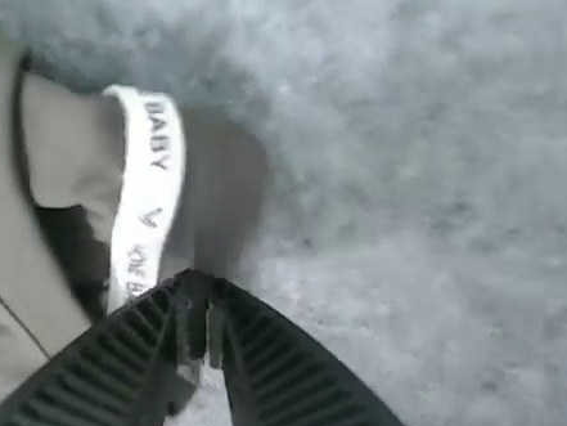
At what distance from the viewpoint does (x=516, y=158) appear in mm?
122

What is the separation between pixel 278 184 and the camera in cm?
12.5

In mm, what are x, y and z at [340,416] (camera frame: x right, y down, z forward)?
(9, 32, 93)

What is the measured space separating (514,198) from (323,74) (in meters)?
0.05

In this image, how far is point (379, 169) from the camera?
0.404 ft

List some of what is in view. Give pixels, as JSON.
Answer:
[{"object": "white label", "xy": [142, 197]}]

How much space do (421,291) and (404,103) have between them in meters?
0.05

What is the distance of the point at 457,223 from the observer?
130mm

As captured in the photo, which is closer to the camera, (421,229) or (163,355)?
(163,355)

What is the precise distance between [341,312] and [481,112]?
0.06 m

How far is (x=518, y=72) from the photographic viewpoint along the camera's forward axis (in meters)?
0.11

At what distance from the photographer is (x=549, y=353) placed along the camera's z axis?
0.15 m

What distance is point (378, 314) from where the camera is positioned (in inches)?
5.69

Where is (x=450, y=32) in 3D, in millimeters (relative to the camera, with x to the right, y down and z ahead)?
(30, -33, 108)

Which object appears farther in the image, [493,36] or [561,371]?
[561,371]

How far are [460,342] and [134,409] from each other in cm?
8.9

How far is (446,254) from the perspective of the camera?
13.5 cm

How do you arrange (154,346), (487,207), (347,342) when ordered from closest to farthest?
(154,346) < (487,207) < (347,342)
